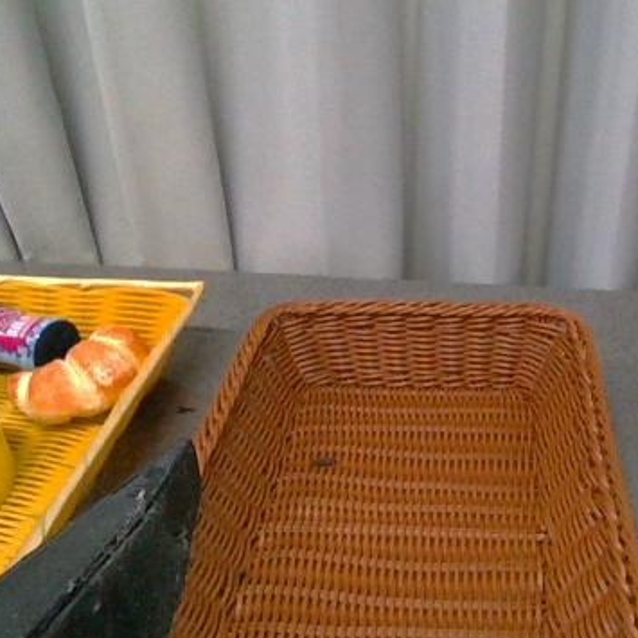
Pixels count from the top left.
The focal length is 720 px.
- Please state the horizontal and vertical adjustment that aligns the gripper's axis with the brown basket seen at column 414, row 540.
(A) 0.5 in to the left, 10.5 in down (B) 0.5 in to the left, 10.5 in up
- (A)
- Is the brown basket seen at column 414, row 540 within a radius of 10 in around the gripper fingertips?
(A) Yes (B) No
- (B)
